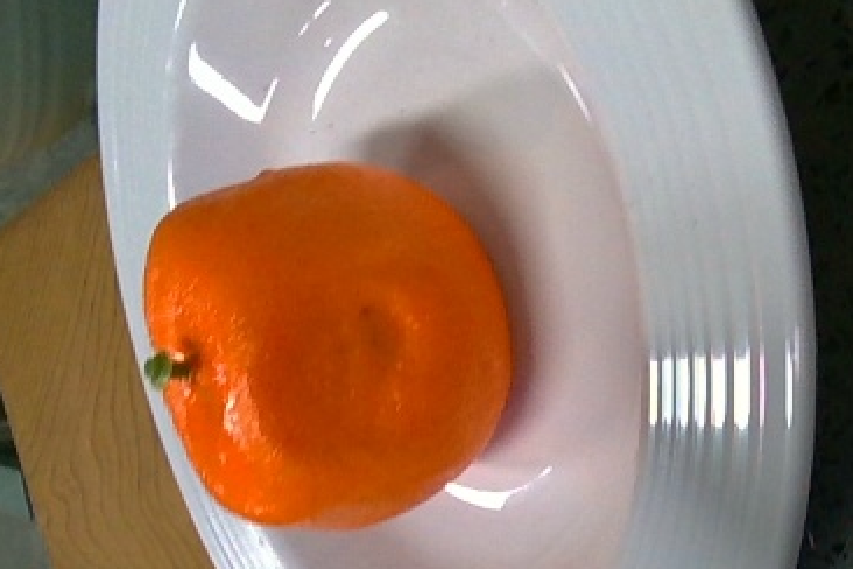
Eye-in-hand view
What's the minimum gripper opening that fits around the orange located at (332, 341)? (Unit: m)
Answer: 0.068 m
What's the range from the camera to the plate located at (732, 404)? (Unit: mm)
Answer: 116 mm
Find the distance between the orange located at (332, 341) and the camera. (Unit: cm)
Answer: 15.7 cm
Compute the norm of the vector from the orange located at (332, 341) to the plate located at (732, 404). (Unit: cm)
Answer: 7.3 cm
